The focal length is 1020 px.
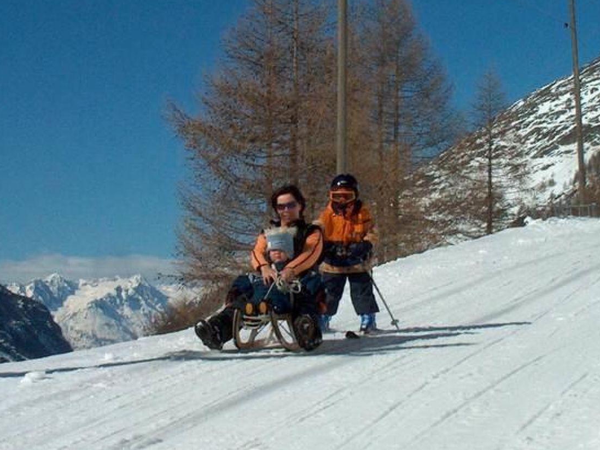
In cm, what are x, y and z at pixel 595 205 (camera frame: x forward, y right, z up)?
(3447, 993, 67)

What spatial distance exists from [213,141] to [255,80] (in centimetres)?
232

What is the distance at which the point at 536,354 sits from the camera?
8.31 m

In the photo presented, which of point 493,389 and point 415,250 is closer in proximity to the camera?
point 493,389

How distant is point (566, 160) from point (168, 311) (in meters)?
32.6

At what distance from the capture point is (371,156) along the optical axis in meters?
30.8

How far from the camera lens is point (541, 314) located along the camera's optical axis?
10.7 m

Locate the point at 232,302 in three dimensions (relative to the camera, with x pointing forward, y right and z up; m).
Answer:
(9.91, -0.65, -0.75)

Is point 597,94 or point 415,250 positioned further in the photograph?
point 415,250

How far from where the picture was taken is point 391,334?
412 inches

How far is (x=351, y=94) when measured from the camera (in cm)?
3013

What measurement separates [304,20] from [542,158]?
80.5 ft

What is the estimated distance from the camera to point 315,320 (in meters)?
9.52

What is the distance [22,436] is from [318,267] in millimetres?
4260

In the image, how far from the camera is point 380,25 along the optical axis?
3689 centimetres

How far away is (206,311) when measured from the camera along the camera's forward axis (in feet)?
88.5

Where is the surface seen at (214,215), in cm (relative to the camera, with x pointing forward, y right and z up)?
(2834, -237, 26)

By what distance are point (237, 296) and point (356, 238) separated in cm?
160

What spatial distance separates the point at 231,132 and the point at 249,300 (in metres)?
18.7

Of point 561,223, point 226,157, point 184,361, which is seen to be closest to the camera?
point 184,361

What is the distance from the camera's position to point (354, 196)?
1085 cm

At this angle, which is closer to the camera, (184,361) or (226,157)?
(184,361)

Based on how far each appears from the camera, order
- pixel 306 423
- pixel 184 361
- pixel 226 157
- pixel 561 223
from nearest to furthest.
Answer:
1. pixel 306 423
2. pixel 184 361
3. pixel 561 223
4. pixel 226 157
